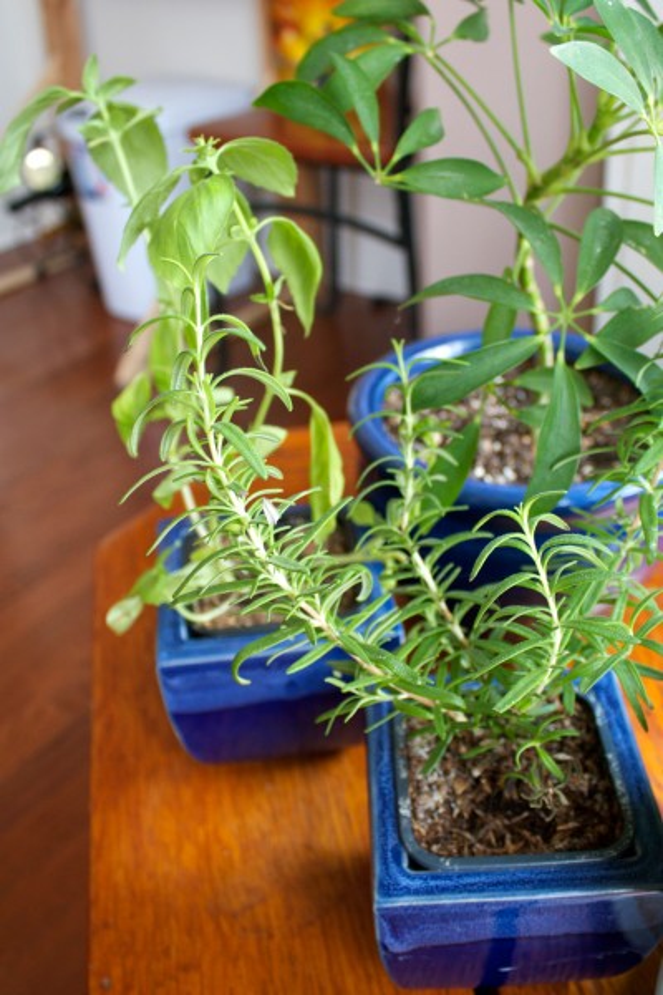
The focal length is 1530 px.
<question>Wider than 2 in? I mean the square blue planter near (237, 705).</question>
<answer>Yes.</answer>
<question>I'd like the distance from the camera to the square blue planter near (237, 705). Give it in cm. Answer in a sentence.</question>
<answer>Looking through the camera, the square blue planter near (237, 705) is about 90.2 cm away.</answer>
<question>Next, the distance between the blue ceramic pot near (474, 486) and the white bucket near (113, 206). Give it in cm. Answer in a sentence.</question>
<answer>The vector from the blue ceramic pot near (474, 486) to the white bucket near (113, 206) has a length of 187.1 cm.</answer>
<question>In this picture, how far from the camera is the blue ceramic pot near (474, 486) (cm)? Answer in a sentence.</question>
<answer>Looking through the camera, the blue ceramic pot near (474, 486) is about 90.4 cm away.</answer>
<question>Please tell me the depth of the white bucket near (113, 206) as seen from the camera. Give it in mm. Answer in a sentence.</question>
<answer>The white bucket near (113, 206) is at a depth of 2648 mm.</answer>
